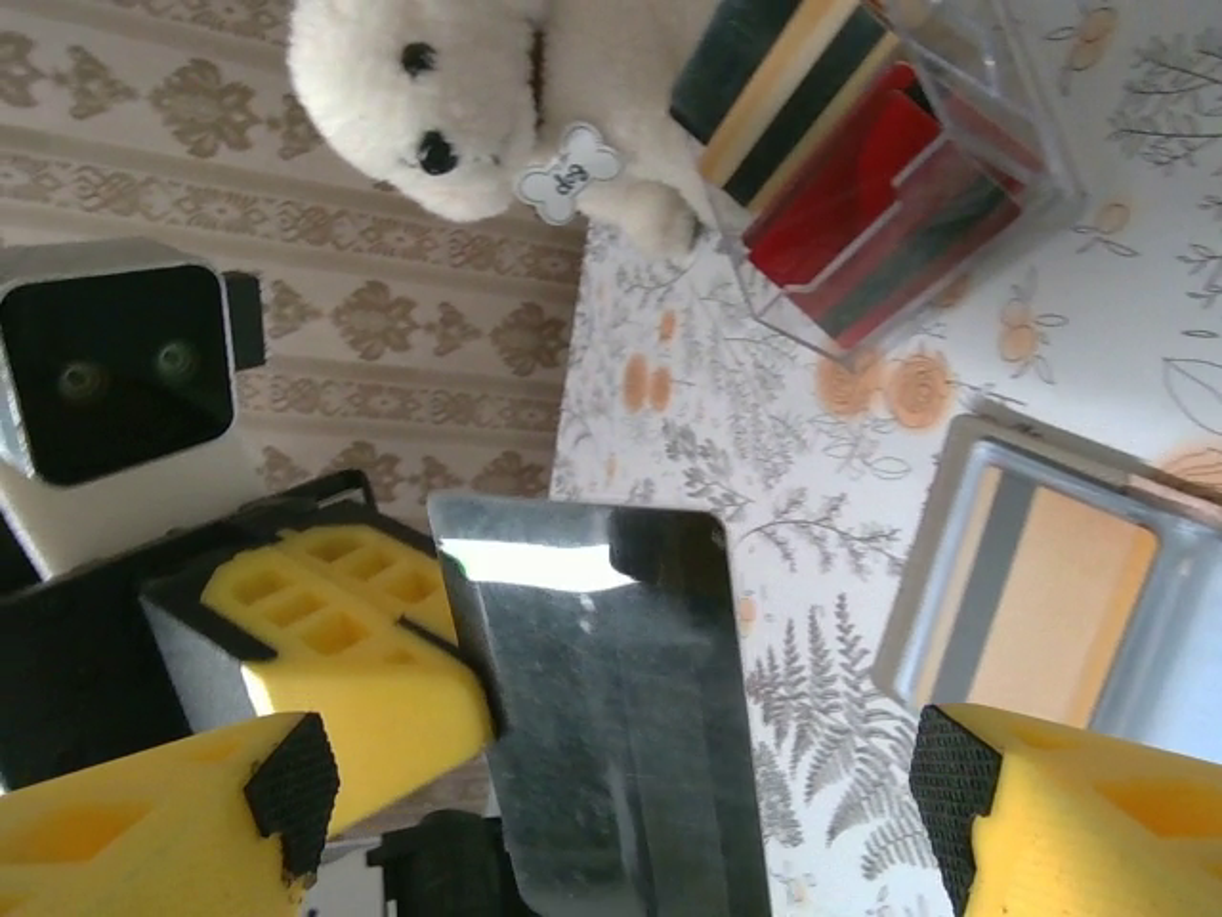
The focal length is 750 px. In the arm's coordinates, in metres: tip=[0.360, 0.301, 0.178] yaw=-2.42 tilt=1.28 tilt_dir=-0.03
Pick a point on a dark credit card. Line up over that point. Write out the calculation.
Dark credit card: pixel (611, 726)
Spot straight below the gripper: (731, 736)
Error right in the image ≈ -0.021 m
Error up in the image ≈ 0.001 m
Image right, in the arm's axes = (cos(yaw), sin(yaw)) = (cos(-2.42), sin(-2.42)) = (-0.751, -0.661)
Image up, in the arm's axes = (-sin(yaw), cos(yaw)) = (0.661, -0.751)
Move = error right × image right + error up × image up = -0.021 × (-0.751, -0.661) + 0.001 × (0.661, -0.751) = (0.016, 0.013) m
New position = tip + move = (0.360, 0.301) + (0.016, 0.013) = (0.376, 0.314) m
Distance to move = √(0.016² + 0.013²) = 0.021 m
Already lined up (within 0.02 m)? 0.021 ≥ 0.02, so no
